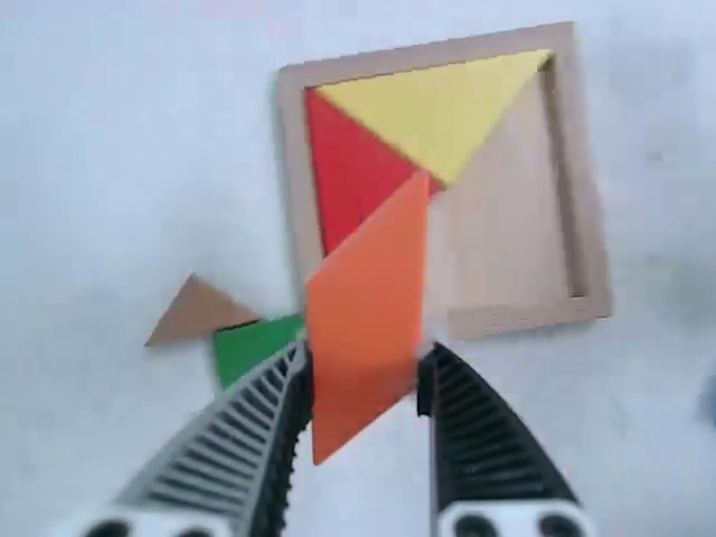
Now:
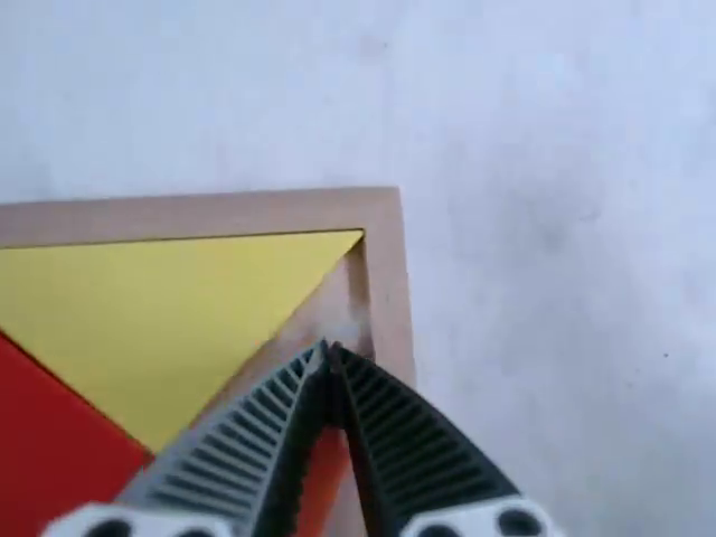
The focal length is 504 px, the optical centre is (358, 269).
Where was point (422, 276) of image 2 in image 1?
[591, 81]
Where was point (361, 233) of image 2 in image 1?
[550, 51]
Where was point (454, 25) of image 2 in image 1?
out of view
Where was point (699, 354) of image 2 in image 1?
out of view
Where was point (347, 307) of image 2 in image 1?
[542, 102]
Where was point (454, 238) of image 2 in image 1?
[612, 54]
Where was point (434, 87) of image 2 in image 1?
out of view
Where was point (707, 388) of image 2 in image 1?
out of view
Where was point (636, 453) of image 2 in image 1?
out of view
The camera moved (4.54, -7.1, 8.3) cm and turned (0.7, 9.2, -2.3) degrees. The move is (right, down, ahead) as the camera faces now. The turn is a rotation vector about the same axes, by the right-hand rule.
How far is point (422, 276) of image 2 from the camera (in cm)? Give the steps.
In image 1: (591, 81)
Lens distortion: small
Without the rotation = (591, 81) rotated by (-0.7, -9.2, 2.3) degrees = (505, 106)
Disparity in y = 106 - 276 = -170 px
Pixels from centre = 106 - 269 = -163 px
Depth = (focal length * move down - pixels from centre * move ahead) / disparity = (504 * (-7.1) - (-163) * 8.3) / (-170) = (-3578.4 - (-1352.9)) / (-170) = -2225.5 / (-170) = 13.1 cm
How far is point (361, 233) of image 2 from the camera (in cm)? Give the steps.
In image 1: (550, 51)
Lens distortion: small
Without the rotation = (550, 51) rotated by (-0.7, -9.2, 2.3) degrees = (469, 74)
Disparity in y = 74 - 233 = -159 px
Pixels from centre = 74 - 269 = -195 px
Depth = (focal length * move down - pixels from centre * move ahead) / disparity = (504 * (-7.1) - (-195) * 8.3) / (-159) = (-3578.4 - (-1618.5)) / (-159) = -1959.9 / (-159) = 12.3 cm
